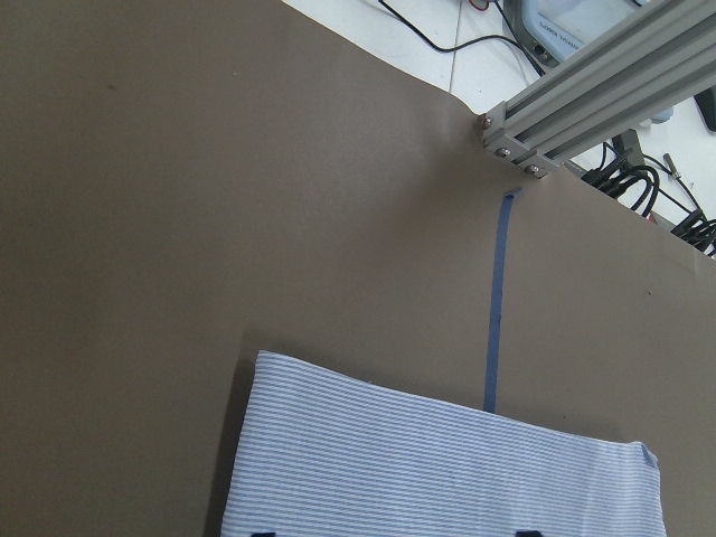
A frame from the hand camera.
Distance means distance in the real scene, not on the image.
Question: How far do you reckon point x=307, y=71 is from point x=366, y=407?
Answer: 220 mm.

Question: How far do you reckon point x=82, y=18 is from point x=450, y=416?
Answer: 311 mm.

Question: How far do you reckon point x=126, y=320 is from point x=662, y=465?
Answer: 424 mm.

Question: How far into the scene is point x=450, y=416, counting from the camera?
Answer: 328 mm.

